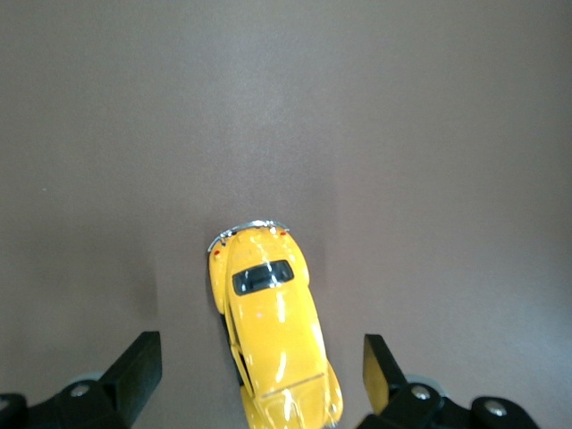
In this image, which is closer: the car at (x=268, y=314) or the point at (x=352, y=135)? The car at (x=268, y=314).
